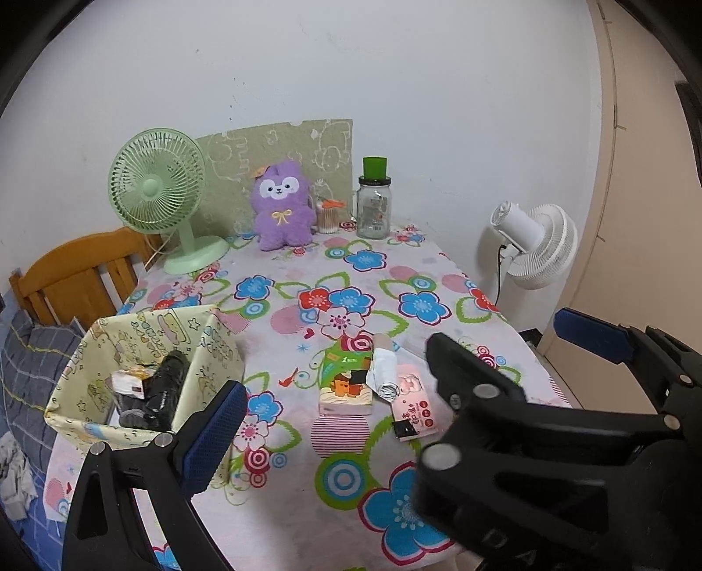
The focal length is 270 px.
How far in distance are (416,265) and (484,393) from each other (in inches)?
18.40

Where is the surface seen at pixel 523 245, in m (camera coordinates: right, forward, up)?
(0.498, 0.666, 0.179)

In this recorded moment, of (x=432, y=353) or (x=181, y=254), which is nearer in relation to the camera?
(x=432, y=353)

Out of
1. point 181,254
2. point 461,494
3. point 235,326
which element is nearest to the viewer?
point 461,494

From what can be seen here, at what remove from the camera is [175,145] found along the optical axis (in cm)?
33.8

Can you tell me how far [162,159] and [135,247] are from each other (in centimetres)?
36.8

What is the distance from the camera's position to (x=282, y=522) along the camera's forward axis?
6.59 inches

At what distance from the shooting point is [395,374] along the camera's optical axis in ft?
0.880

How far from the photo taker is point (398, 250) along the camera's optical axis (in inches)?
22.12

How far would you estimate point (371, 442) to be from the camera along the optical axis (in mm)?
234

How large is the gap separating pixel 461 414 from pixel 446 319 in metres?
0.333

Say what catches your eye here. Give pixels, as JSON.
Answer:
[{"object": "yellow fabric bin", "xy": [145, 378]}]

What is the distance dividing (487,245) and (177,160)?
93.8cm

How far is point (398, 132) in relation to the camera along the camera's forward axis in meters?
0.595

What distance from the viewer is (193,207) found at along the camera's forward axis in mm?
436

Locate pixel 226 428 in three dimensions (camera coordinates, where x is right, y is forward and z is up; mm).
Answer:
(-48, 87, -46)

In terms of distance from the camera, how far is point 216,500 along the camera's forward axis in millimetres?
175

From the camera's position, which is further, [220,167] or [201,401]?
[220,167]
